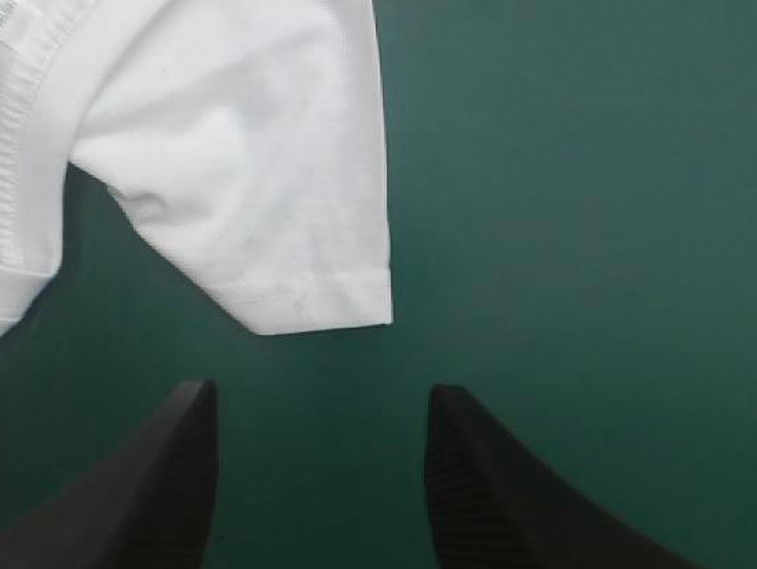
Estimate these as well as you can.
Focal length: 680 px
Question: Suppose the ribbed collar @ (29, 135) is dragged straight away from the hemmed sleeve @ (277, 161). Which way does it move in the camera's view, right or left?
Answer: left

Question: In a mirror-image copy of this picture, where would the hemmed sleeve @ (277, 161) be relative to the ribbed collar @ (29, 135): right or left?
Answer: left

